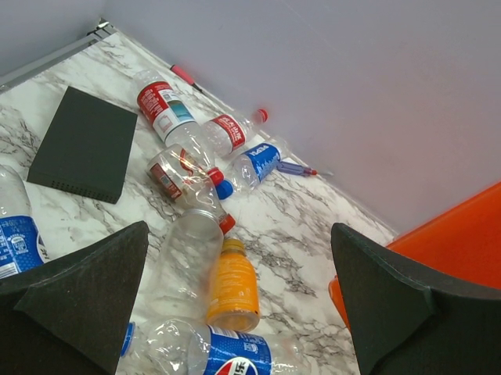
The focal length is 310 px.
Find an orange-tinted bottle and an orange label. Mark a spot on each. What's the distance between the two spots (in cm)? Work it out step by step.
Orange-tinted bottle: at (233, 308), depth ≈ 34.8 cm
Orange label: at (236, 285), depth ≈ 36.8 cm
Offset across the image ≈ 2.0 cm
Depth offset = 36.8 - 34.8 = 2.0 cm
Distance = √(offset across the image² + depth offset²) = √(2.0² + 2.0²) = 2.8 cm
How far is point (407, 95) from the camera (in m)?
0.633
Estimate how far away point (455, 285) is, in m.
0.074
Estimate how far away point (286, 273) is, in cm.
51.7
